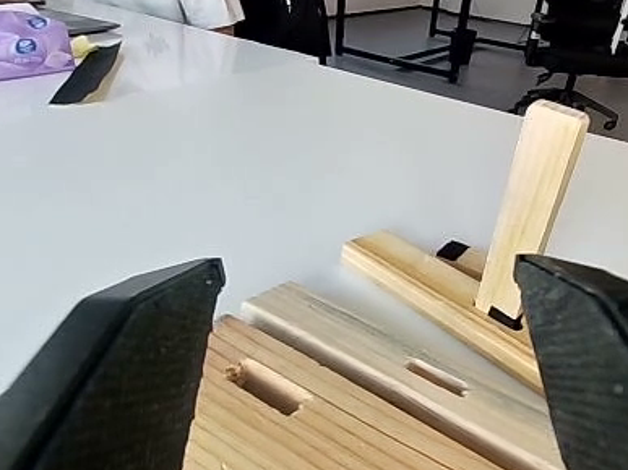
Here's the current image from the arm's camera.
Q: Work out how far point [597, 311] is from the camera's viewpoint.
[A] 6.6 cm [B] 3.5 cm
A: [A] 6.6 cm
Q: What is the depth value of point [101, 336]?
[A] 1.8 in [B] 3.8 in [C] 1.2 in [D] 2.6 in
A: [D] 2.6 in
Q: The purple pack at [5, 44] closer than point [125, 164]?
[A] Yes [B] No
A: [B] No
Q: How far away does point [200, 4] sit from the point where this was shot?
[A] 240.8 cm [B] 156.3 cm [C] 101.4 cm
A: [C] 101.4 cm
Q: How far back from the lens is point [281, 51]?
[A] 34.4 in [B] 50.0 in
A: [A] 34.4 in
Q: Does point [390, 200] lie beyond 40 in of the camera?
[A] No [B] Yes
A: [A] No
